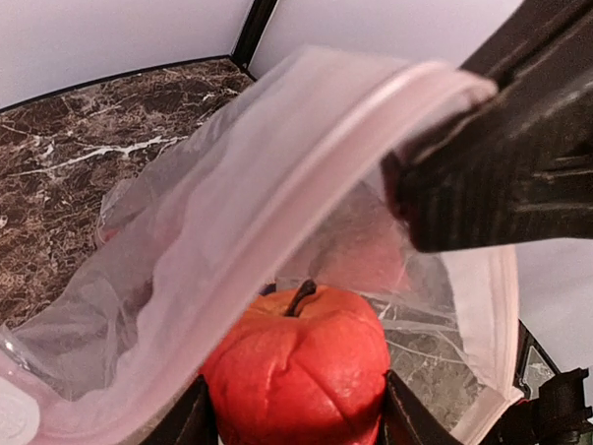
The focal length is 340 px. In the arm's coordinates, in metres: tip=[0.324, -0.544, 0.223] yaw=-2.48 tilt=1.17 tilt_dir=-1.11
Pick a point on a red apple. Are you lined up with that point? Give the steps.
Red apple: pixel (294, 375)
Spot straight below the gripper: (297, 389)
Error right in the picture ~ -0.012 m
Error up in the picture ~ -0.001 m
Picture right, in the arm's axes = (cos(yaw), sin(yaw)) = (cos(-2.48), sin(-2.48)) = (-0.789, -0.614)
Picture up, in the arm's axes = (-sin(yaw), cos(yaw)) = (0.614, -0.789)
Move = error right * picture right + error up * picture up = -0.012 * (-0.789, -0.614) + (-0.001) * (0.614, -0.789) = (0.009, 0.008) m
Target = tip + move = (0.324, -0.544) + (0.009, 0.008) = (0.333, -0.536) m
Distance to move = sqrt(0.009**2 + 0.008**2) = 0.012 m
Lined up (within 0.02 m)? 0.012 < 0.02, so yes
